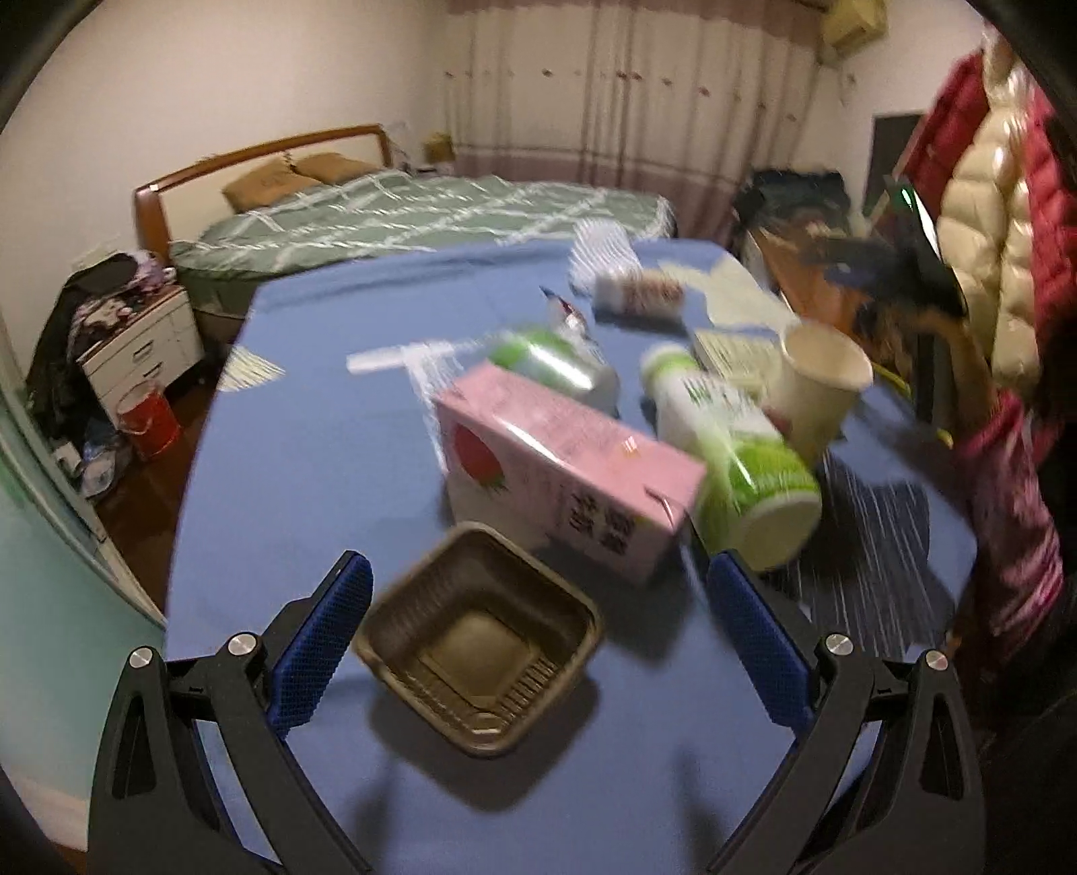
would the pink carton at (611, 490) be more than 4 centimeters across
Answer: Yes
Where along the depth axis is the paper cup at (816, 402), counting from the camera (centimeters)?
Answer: 18.1 centimeters
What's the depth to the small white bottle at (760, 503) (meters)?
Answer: 0.148 meters
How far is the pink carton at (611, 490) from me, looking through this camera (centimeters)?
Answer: 15.4 centimeters
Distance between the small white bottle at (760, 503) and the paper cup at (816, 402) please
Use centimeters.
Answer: 8.1 centimeters
